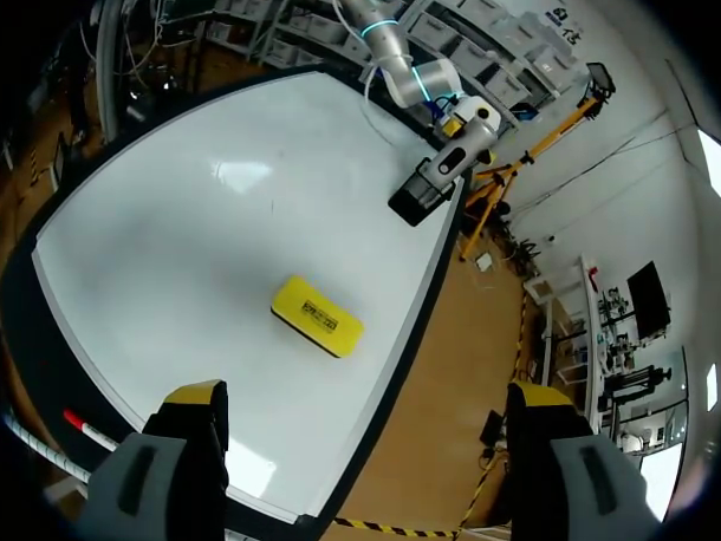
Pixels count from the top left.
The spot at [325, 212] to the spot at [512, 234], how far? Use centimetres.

273.6 centimetres

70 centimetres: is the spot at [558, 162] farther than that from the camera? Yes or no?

yes

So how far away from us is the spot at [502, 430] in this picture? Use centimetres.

128.7 centimetres

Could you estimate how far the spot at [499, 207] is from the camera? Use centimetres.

183.2 centimetres

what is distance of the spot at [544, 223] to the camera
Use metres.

2.139 metres

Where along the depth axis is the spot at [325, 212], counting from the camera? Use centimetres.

38.4 centimetres

